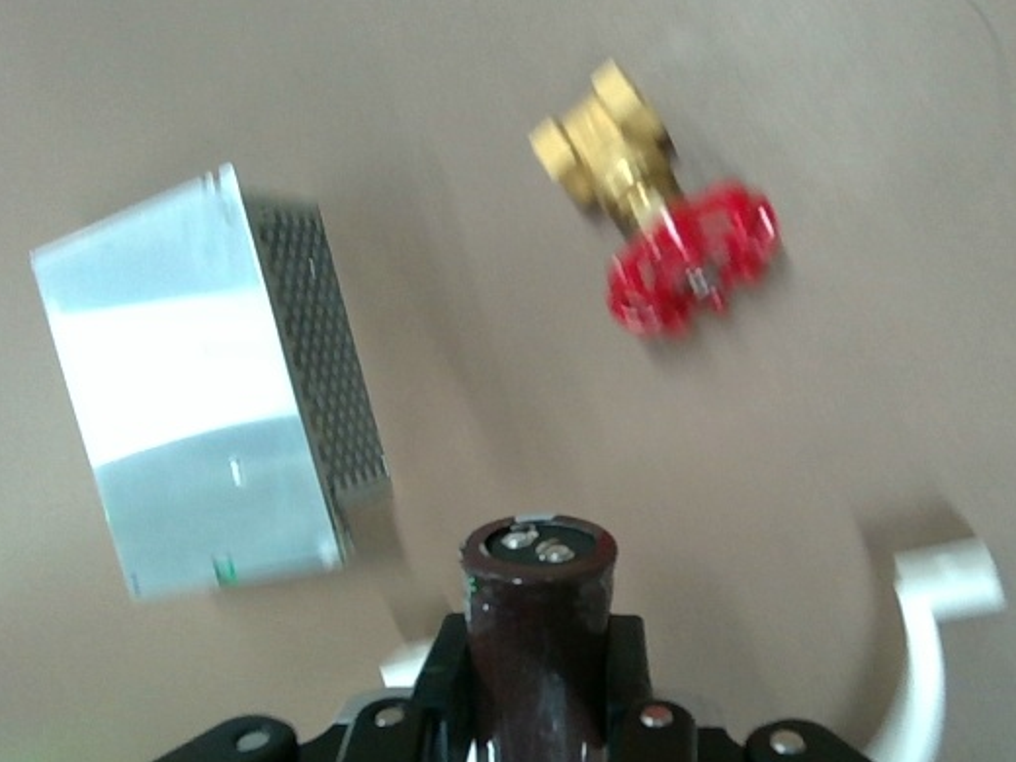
Operator: After img = np.flipud(img), which side of the dark brown cylindrical capacitor at x=540, y=571 is the red handle at x=710, y=243 on, left or right?
Robot: Right
Operator: If the red handle at x=710, y=243 tows the dark brown cylindrical capacitor at x=540, y=571 behind it, which way is the pair heading in the image, left or right?
Robot: Right
Operator: If each object's y is its pixel distance from the top edge of the image, which is farther from zero, the dark brown cylindrical capacitor at x=540, y=571 or the red handle at x=710, y=243?
Robot: The dark brown cylindrical capacitor
